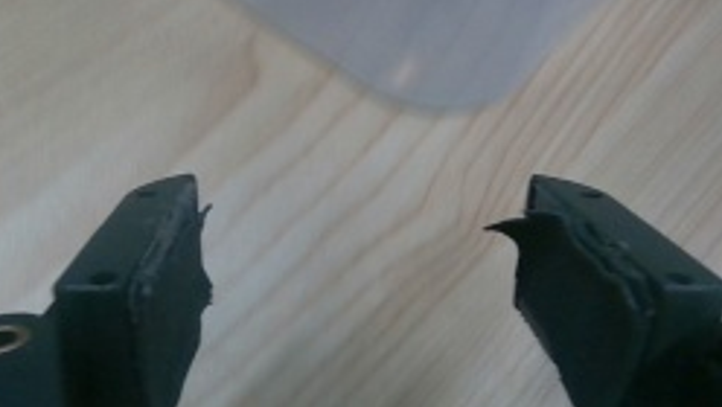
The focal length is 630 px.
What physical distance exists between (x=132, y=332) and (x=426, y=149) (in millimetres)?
99

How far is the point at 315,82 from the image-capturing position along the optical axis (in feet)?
0.536

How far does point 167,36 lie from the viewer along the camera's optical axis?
6.64 inches

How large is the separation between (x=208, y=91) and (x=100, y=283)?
0.314ft

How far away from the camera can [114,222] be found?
0.085m

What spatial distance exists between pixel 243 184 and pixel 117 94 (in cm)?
4.3

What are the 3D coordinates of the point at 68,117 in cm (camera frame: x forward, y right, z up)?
(15.3, -7.3, 2.1)

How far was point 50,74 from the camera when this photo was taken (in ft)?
0.522

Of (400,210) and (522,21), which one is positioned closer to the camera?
(400,210)

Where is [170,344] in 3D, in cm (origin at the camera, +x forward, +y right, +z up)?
(8.2, -2.5, -1.9)

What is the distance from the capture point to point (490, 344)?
0.131 meters

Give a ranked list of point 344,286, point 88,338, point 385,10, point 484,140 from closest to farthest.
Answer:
point 88,338
point 344,286
point 484,140
point 385,10

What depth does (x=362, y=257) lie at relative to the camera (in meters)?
0.139

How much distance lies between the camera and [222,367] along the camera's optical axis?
124 mm

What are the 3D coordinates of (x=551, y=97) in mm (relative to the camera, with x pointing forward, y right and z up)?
(167, 48, 27)

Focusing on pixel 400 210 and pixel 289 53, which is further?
pixel 289 53

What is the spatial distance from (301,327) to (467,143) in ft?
0.203

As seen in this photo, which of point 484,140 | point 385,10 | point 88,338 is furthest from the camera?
point 385,10

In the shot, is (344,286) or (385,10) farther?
(385,10)

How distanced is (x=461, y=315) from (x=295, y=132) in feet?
0.195

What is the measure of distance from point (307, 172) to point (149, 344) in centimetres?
8.0

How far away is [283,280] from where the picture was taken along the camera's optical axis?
13.5cm

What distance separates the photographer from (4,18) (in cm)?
16.8
